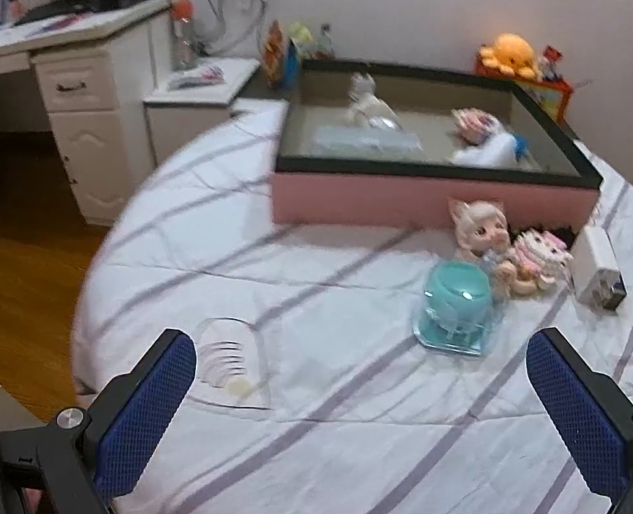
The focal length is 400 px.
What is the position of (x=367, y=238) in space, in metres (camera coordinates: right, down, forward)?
(0.039, -0.014, 0.303)

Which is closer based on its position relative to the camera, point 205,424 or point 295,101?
point 205,424

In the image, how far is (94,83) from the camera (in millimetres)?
940

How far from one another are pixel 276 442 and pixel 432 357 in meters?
0.103

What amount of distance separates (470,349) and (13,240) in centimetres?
168.6

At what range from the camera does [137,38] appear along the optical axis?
3.297 feet

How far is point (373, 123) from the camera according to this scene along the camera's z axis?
339 millimetres

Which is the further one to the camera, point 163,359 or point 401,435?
point 401,435

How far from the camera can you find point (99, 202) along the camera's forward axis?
1.268 m

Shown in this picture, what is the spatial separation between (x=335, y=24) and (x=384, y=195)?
122.4 cm

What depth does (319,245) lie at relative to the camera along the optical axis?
0.972 feet

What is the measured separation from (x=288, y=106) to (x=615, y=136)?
1699 millimetres

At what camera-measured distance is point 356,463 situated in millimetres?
184

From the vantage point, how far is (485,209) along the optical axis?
273 mm

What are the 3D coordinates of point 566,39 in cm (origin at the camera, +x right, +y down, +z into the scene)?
(92.2, -80.0, 111.6)

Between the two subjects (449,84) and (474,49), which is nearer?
(449,84)

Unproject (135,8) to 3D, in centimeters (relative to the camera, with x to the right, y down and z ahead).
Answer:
(-57.7, -73.3, 96.0)

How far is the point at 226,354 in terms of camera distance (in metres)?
0.228

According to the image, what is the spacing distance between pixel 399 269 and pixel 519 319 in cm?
9.3

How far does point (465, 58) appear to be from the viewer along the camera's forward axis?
1257mm

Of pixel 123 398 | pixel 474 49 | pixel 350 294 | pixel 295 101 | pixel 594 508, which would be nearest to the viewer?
pixel 123 398

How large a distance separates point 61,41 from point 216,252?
1.043 m

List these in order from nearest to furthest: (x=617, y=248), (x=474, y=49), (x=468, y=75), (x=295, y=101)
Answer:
1. (x=617, y=248)
2. (x=295, y=101)
3. (x=468, y=75)
4. (x=474, y=49)
